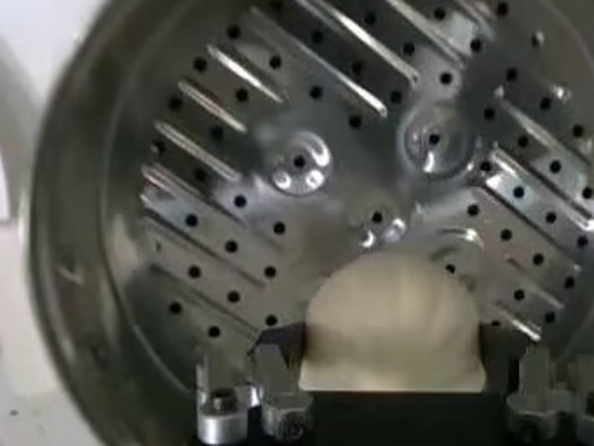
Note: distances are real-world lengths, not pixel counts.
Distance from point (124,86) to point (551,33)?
21 cm
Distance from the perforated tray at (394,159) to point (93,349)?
17 cm
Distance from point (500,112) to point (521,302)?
11 cm
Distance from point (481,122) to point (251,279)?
15 cm
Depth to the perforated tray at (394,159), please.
29 cm
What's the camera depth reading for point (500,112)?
29 cm
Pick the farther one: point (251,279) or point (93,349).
Point (251,279)
